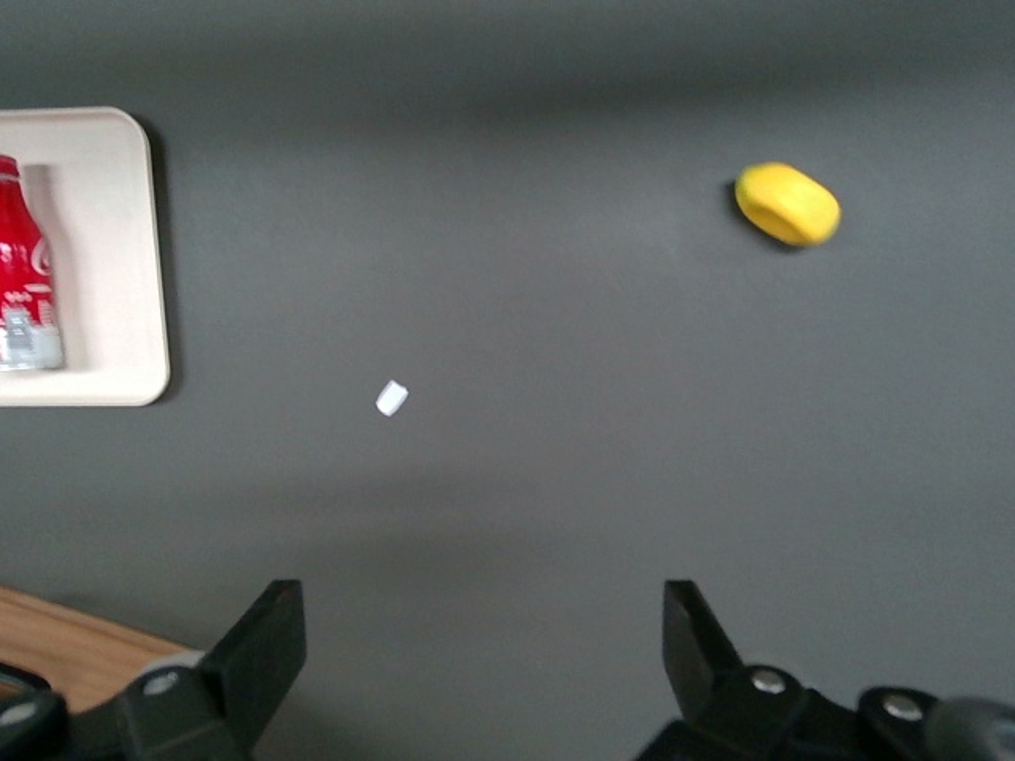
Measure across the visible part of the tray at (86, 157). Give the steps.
Actual size ≈ 27.8 cm
Edges: (84, 108), (84, 405)
Apparent size = 405 - 108 = 297 px
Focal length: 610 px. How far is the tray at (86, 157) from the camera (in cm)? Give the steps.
Depth = focal length · actual size / apparent size = 610 · 27.8 / 297 = 57.1 cm
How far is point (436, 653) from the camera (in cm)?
59.2
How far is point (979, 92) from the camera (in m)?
0.513
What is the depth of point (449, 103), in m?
0.541
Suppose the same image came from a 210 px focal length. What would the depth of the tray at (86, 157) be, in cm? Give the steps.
Depth = focal length · actual size / apparent size = 210 · 27.8 / 297 = 19.7 cm
